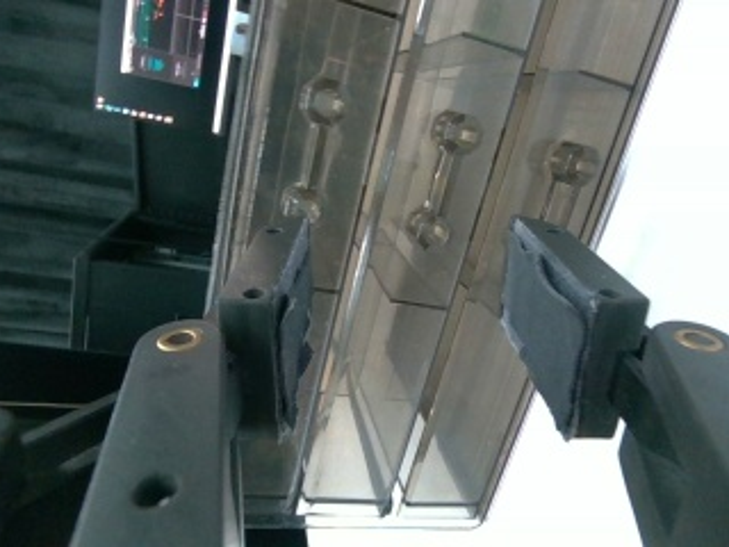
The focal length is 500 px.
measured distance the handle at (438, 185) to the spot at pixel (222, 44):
1485 millimeters.
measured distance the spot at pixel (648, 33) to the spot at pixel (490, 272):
76 millimeters.
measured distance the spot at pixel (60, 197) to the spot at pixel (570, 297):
2015 millimeters.
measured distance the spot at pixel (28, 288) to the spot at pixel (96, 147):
587 millimeters.
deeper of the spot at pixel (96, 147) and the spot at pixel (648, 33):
The spot at pixel (96, 147).
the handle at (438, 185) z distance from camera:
131 millimeters.
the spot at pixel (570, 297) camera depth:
82 millimeters.
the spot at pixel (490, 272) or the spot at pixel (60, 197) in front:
The spot at pixel (490, 272).
